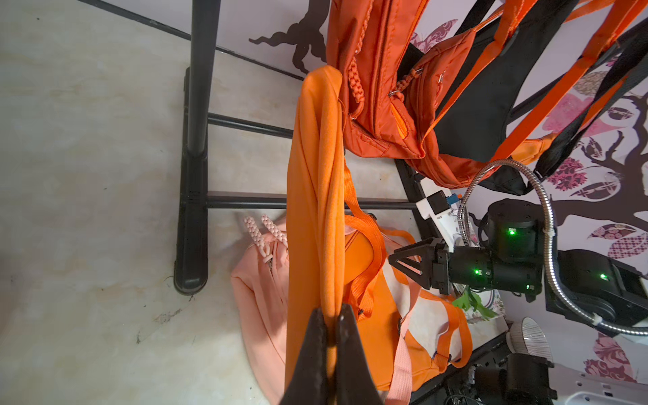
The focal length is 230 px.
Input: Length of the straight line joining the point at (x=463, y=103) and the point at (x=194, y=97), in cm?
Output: Approximately 43.2 cm
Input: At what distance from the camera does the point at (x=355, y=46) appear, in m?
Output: Approximately 0.243 m
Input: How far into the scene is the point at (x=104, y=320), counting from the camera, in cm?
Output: Approximately 26.0 cm
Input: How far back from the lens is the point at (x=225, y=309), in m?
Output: Approximately 0.323 m
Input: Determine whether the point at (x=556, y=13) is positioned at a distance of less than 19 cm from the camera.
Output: No
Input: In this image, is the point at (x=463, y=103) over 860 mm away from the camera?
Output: No
